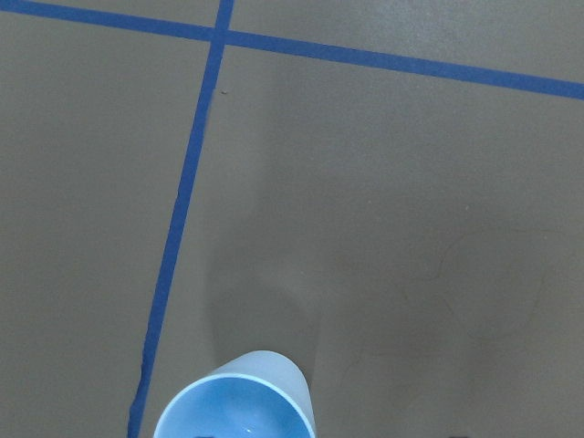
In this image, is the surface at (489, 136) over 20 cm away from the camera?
yes
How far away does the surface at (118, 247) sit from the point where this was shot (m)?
About 0.287 m from the camera.
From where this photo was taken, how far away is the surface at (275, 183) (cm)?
27.8 cm or so.
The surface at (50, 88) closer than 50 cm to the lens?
yes
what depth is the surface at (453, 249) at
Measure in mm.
Somewhere near 264 mm.
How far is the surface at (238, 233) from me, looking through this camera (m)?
Roughly 0.279 m.
